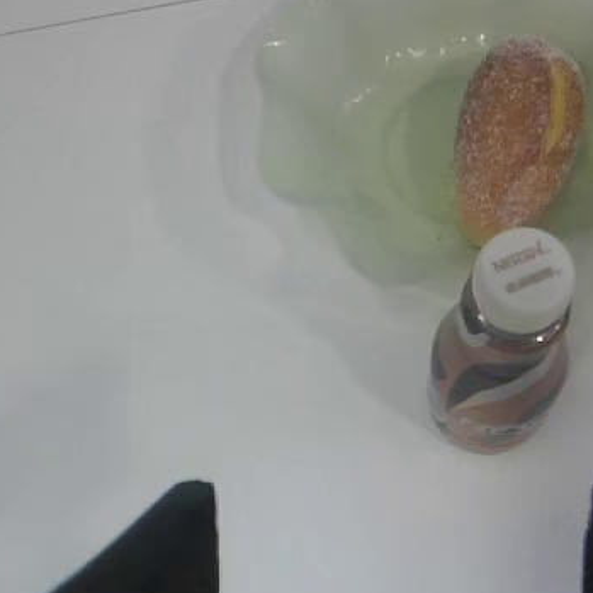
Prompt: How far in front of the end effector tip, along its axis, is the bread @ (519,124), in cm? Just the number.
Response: 30.1

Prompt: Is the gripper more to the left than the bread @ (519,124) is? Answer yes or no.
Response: Yes.

